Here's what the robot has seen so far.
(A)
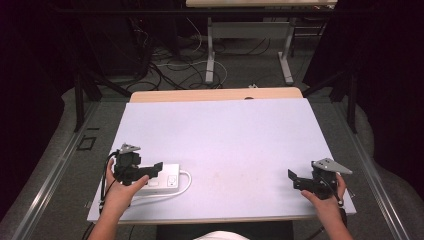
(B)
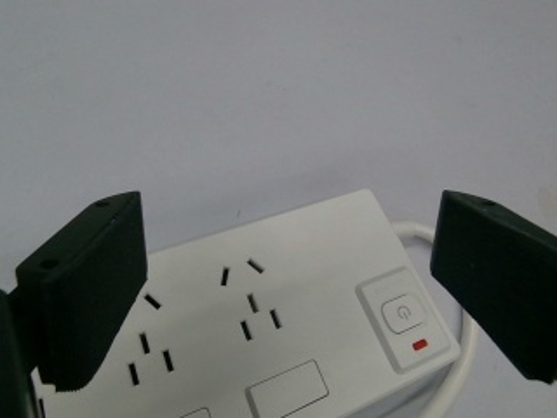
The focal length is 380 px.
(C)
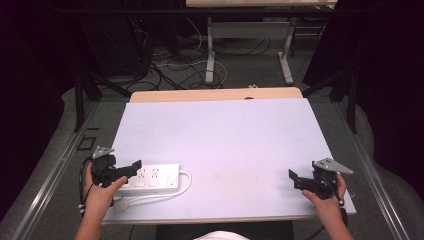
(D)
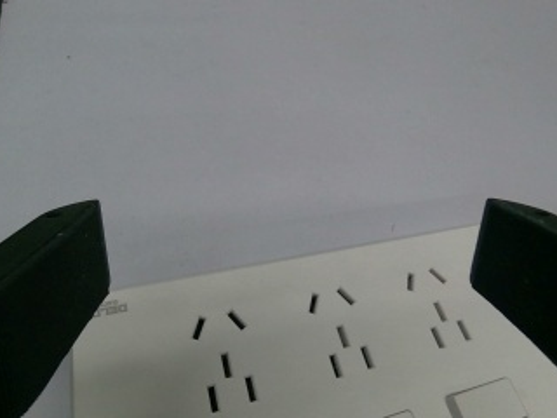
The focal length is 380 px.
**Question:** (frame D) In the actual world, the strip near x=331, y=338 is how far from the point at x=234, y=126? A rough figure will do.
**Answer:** 5 in

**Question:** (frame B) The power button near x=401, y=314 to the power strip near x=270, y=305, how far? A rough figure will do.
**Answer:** 2 in

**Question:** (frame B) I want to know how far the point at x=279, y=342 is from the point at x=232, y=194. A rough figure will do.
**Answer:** 3 in

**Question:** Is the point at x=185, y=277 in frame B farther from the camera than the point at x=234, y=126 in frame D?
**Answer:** nope

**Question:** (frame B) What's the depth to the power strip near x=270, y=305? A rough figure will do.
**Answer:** 6 in

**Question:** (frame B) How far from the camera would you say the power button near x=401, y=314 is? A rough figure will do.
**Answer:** 6 in

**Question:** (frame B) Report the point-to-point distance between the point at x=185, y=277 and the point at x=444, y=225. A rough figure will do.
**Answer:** 4 in

